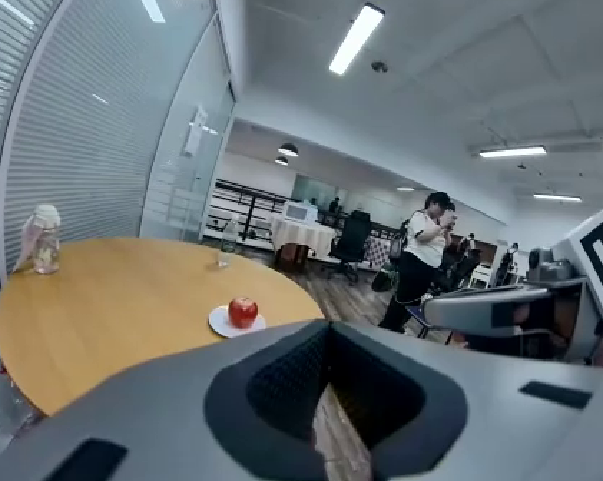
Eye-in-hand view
(1) Find an apple. Give the pixel, then the depth in m.
Solution: x=242, y=311, 0.54 m
